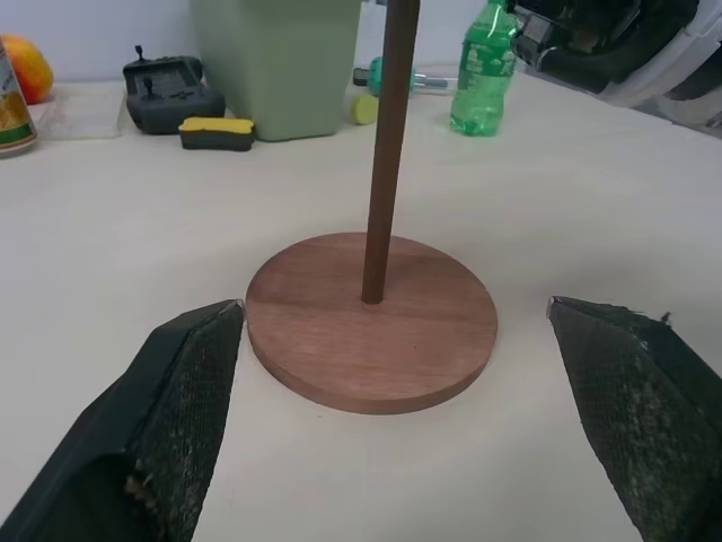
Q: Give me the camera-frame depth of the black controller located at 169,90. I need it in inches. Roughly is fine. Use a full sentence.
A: The distance between the lens and the black controller located at 169,90 is 19 in.
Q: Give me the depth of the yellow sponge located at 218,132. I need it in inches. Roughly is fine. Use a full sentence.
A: The distance between the lens and the yellow sponge located at 218,132 is 17 in.
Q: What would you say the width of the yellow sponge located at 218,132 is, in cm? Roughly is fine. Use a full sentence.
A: The physical width of the yellow sponge located at 218,132 comes out to 3 cm.
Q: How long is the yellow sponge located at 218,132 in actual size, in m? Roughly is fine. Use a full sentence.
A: From one end to the other, the yellow sponge located at 218,132 is roughly 0.07 m.
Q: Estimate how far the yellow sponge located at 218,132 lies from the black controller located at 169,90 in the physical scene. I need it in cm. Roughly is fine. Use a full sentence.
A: As the crow flies, the black controller located at 169,90 to the yellow sponge located at 218,132 is 10 cm.
